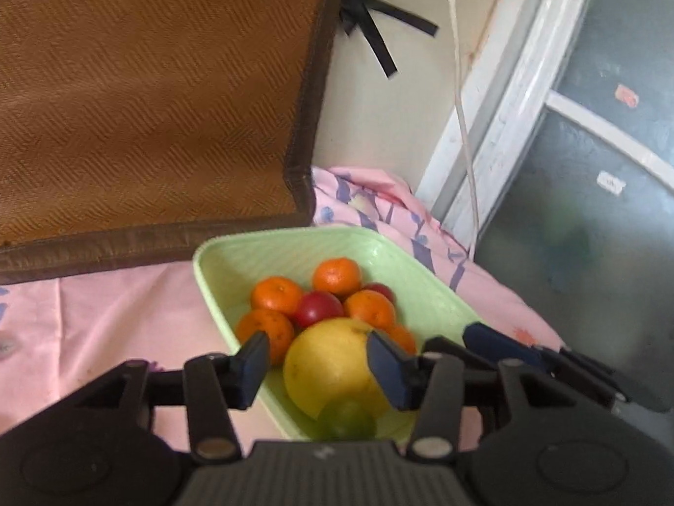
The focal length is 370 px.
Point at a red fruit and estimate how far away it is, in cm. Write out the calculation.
Position in the image: (316, 305)
Edges: (294, 314), (339, 300)
Span in pixels = √((339 − 294)² + (314 − 300)²) = 47 px
Real span ≈ 3.0 cm
Depth = focal length × real span ÷ span in pixels = 370 × 3.0 ÷ 47 = 23.6 cm
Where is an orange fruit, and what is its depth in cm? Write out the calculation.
Position in the image: (281, 294)
Edges: (253, 289), (299, 300)
Span in pixels = √((299 − 253)² + (300 − 289)²) = 47 px
Real span ≈ 3.3 cm
Depth = focal length × real span ÷ span in pixels = 370 × 3.3 ÷ 47 = 26.0 cm
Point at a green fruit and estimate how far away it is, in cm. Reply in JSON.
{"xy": [344, 418], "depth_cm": 15.0}
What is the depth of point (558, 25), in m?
0.356
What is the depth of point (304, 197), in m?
0.405
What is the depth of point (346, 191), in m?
0.437
